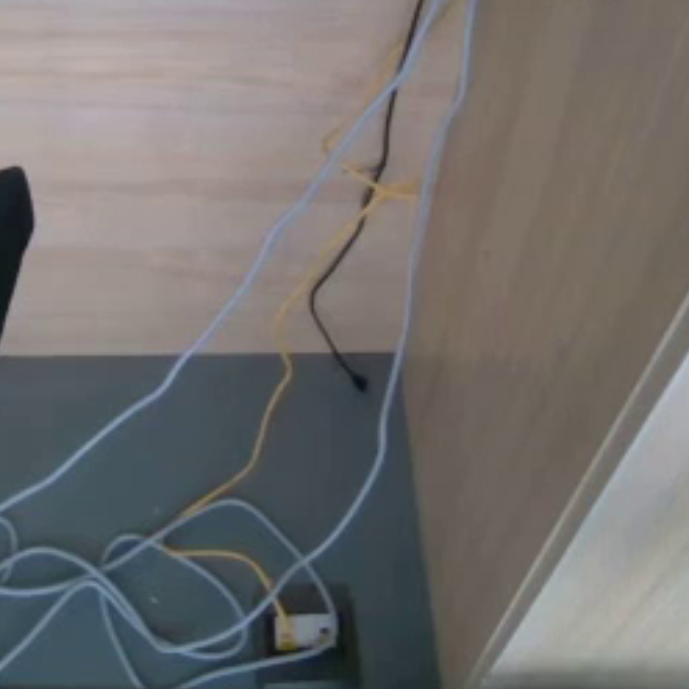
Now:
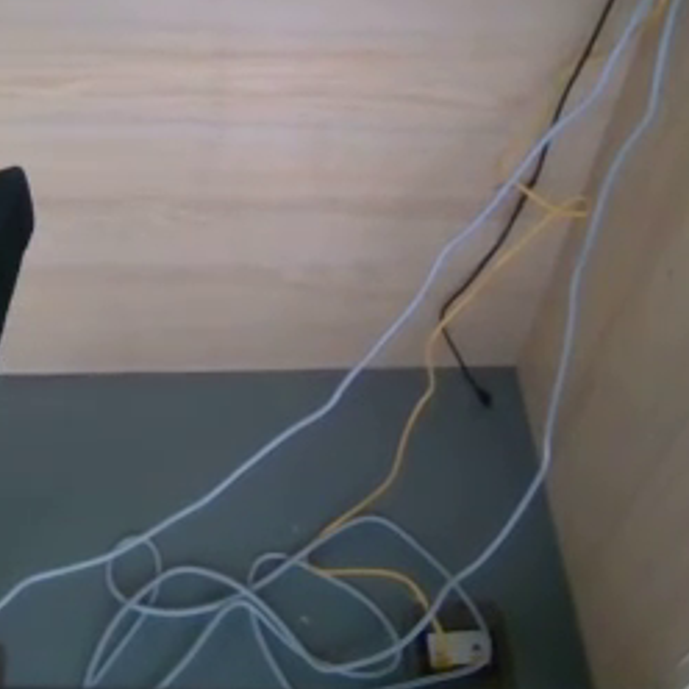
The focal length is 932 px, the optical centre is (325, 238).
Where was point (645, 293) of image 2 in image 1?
[469, 274]
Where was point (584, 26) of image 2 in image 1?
[409, 7]
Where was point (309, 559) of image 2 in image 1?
[164, 541]
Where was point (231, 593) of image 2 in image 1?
[81, 573]
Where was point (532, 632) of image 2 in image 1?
[381, 615]
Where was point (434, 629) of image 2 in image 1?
[277, 610]
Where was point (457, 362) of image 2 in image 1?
[328, 348]
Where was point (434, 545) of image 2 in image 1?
[289, 528]
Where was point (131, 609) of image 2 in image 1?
out of view
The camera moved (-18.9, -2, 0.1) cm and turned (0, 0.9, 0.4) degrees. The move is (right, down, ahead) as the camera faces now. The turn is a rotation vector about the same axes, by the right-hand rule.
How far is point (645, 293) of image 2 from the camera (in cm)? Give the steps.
Same point in image 1: (469, 274)
Lens distortion: small
Without the rotation = (469, 274) rotated by (0, -0.9, -0.4) degrees = (454, 273)
Shift in x = 454 - 645 = -191 px
Pixels from centre = 454 - 325 = 129 px
Depth = (focal length · move right - pixels from centre · move ahead) / shift = (932 · (-18.9) - 129 · 0.1) / (-191) = (-17614.8 - 12.9) / (-191) = -17627.7 / (-191) = 92.3 cm
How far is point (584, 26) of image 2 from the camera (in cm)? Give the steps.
Same point in image 1: (409, 7)
Lens distortion: small
Without the rotation = (409, 7) rotated by (0, -0.9, -0.4) degrees = (393, 7)
Shift in x = 393 - 584 = -191 px
Pixels from centre = 393 - 325 = 68 px
Depth = (focal length · move right - pixels from centre · move ahead) / shift = (932 · (-18.9) - 68 · 0.1) / (-191) = (-17614.8 - 6.8) / (-191) = -17621.6 / (-191) = 92.3 cm
